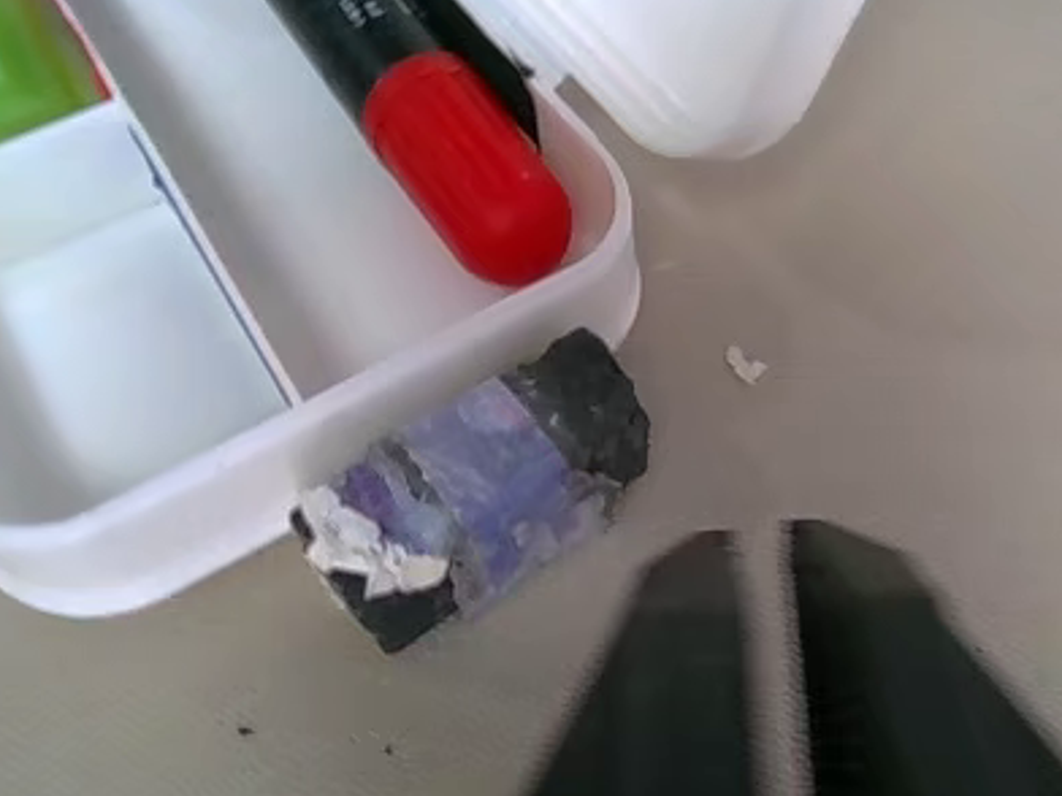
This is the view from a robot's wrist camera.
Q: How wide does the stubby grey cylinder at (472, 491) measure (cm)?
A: 2.1cm
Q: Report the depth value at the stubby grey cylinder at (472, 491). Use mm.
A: 107mm
